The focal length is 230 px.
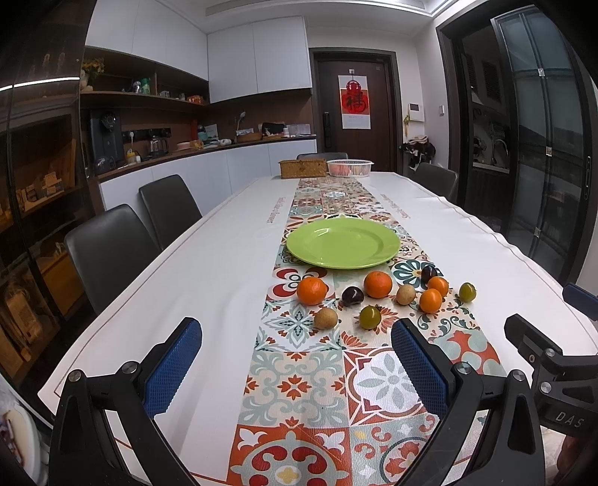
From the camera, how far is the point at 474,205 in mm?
1752

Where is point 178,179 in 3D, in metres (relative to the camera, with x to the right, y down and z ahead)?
(-0.698, -0.440, 1.177)

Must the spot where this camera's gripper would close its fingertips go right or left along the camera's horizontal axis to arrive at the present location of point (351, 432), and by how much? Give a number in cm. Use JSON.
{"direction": "right", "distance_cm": 4.7}

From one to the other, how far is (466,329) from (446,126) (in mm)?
2207

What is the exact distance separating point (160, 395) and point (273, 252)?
39.9cm

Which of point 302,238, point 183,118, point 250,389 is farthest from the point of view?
point 183,118

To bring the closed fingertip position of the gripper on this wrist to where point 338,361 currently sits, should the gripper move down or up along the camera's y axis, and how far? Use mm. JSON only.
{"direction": "down", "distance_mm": 78}

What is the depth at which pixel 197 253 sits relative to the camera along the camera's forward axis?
48.5cm

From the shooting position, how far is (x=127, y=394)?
48 mm

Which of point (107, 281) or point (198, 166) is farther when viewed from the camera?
point (198, 166)

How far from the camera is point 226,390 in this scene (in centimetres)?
19.4

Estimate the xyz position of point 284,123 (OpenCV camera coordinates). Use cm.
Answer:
(-12.0, -136.8, 213.1)

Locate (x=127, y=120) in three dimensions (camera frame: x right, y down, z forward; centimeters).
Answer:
(-123.0, -97.2, 111.5)

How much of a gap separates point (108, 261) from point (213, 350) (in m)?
0.70

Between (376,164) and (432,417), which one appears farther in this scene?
(376,164)

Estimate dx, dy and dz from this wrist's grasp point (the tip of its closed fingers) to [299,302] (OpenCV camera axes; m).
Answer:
(0.004, 0.032, 0.184)

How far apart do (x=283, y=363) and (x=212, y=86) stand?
97.19 inches

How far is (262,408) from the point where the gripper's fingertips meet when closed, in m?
0.12

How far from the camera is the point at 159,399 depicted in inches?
2.41

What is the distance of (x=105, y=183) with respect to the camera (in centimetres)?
71.0

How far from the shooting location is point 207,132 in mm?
2191

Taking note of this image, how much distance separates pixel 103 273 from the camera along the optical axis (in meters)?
0.60

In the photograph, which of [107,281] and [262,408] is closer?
[262,408]

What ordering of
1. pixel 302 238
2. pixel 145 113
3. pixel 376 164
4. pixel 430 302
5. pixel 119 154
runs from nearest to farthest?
pixel 430 302 < pixel 302 238 < pixel 119 154 < pixel 145 113 < pixel 376 164

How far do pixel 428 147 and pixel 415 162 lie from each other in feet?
0.72

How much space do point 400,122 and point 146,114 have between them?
248.3 centimetres

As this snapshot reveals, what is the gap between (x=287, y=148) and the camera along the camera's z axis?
2.03 meters
